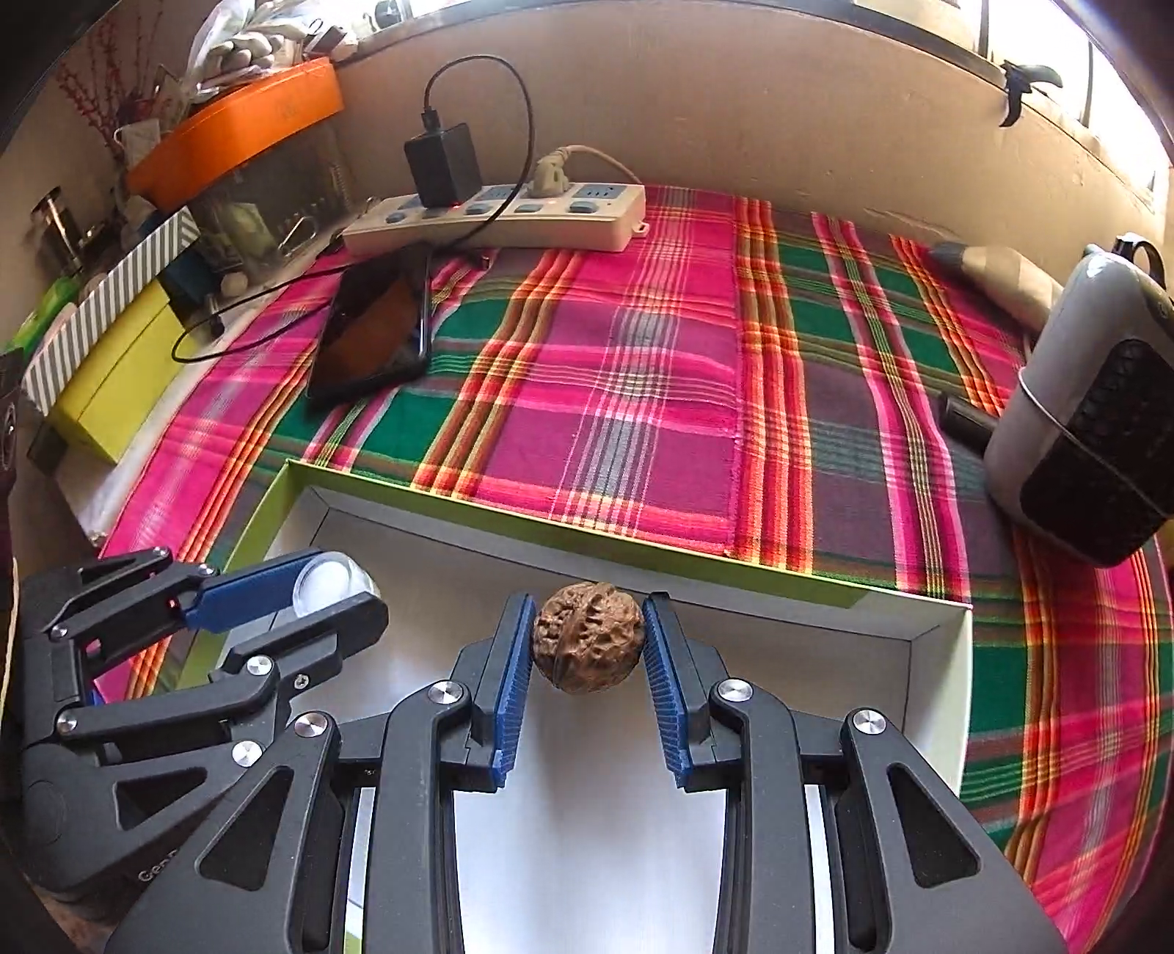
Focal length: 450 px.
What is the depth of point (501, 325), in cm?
22.9
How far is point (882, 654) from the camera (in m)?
0.120
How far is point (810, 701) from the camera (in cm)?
11.8
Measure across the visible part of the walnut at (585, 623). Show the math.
Physical size ≈ 2.9 cm
Endpoints: (580, 582), (594, 691)
Size in pixels = √((594 - 580)² + (691 - 582)²) = 110 px
